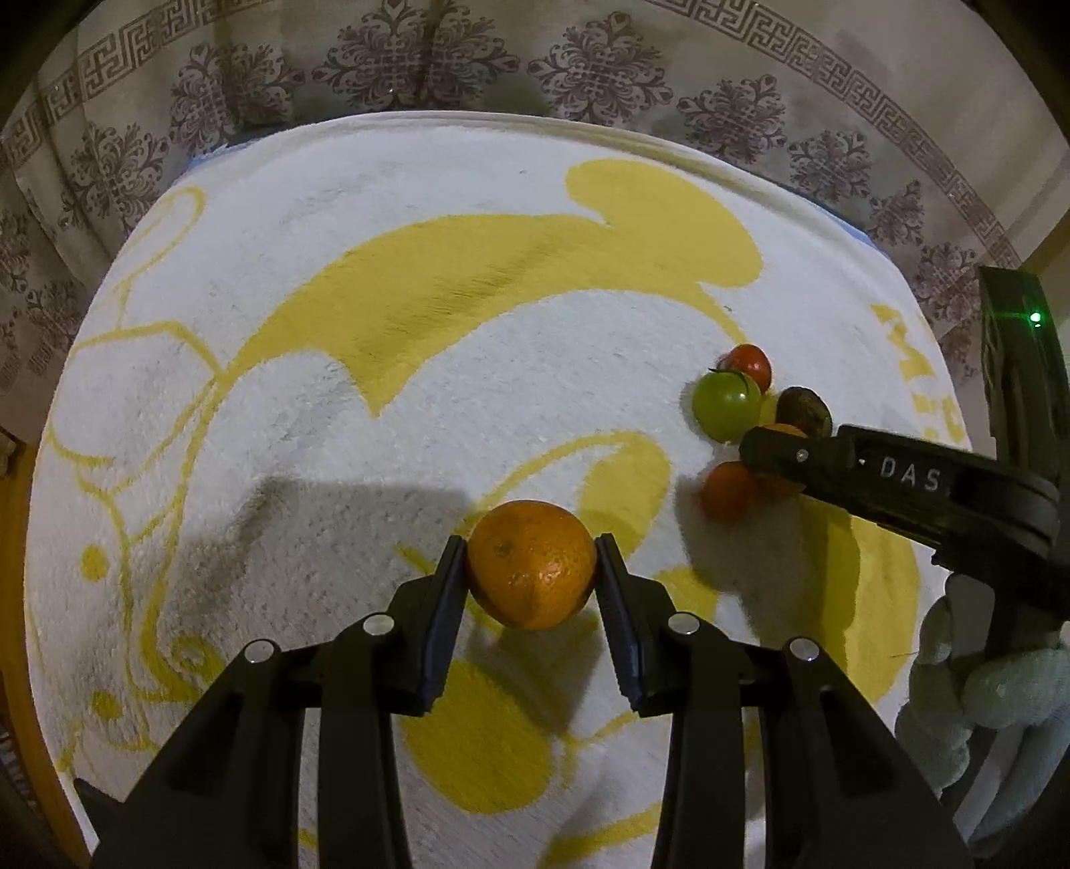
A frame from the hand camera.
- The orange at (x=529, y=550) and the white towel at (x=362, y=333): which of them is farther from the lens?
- That's the white towel.
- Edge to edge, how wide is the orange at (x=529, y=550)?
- About 0.035 m, judging by the image.
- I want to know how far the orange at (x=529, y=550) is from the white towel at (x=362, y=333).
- It's about 0.124 m.
